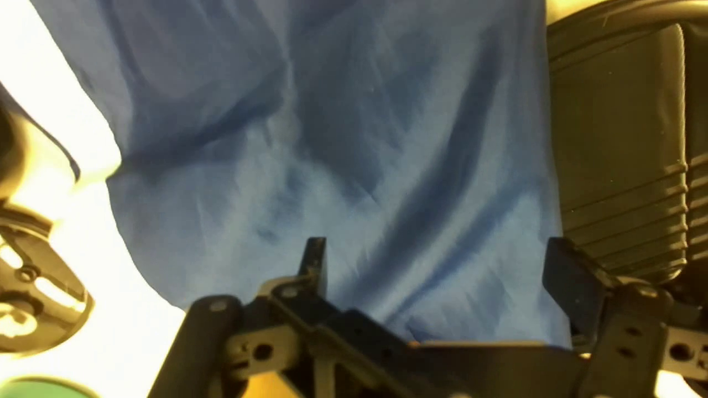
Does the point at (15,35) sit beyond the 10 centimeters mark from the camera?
yes
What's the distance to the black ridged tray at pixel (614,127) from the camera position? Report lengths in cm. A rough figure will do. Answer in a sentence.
Its depth is about 24 centimeters.
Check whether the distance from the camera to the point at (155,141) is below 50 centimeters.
yes
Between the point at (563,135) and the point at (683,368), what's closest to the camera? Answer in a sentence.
The point at (683,368) is in front.
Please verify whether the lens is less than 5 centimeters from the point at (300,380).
no
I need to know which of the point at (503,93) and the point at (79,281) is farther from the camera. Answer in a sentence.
The point at (79,281) sits farther back.
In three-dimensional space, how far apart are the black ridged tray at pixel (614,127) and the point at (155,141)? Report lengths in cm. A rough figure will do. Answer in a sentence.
That's roughly 25 centimeters.
